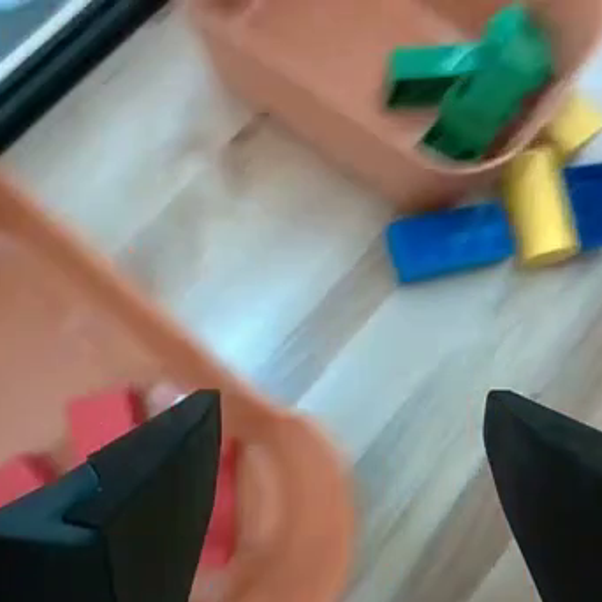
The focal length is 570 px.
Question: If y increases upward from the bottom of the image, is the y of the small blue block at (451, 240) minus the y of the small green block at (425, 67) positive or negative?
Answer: negative

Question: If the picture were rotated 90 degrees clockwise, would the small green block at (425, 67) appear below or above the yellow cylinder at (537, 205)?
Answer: above

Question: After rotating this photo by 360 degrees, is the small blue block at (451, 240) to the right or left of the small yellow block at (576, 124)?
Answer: left

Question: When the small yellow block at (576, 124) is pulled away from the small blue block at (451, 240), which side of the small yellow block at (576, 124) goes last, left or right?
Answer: left

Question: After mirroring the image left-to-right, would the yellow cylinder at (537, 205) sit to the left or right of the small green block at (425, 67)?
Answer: left

